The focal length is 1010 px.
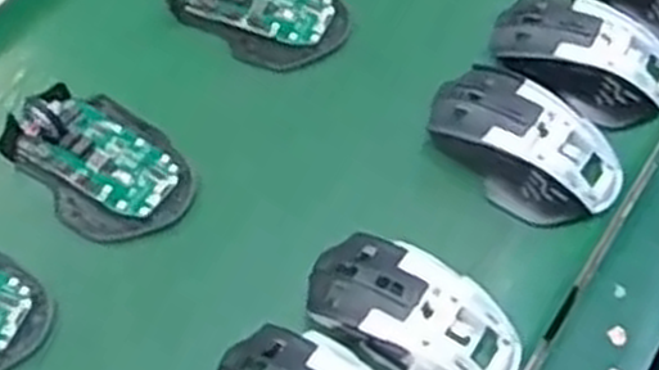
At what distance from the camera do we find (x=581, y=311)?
0.541 m

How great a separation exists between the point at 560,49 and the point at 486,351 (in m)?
0.187

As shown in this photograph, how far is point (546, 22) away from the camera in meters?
0.604

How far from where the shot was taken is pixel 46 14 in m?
0.655

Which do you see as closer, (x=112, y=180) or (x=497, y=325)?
(x=497, y=325)

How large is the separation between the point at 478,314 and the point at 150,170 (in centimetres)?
20.6

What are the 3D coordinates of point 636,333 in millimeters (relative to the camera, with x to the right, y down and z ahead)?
(164, 79, 527)

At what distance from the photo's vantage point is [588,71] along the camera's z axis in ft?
1.912

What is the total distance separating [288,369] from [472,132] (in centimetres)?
17.4

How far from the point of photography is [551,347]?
53.2 centimetres

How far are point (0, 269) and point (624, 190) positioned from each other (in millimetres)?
354

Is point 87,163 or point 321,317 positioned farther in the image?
point 87,163

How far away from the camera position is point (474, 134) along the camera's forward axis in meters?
0.568

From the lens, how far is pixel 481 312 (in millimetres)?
520

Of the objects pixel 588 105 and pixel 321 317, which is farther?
pixel 588 105

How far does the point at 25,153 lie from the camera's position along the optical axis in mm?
586

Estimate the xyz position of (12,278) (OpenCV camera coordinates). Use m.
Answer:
(-0.170, 0.050, 0.553)

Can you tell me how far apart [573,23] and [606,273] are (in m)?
0.153

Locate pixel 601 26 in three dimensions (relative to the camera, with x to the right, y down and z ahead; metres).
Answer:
(0.163, -0.095, 0.592)

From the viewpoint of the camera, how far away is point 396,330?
19.98 inches

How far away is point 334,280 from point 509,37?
0.633ft
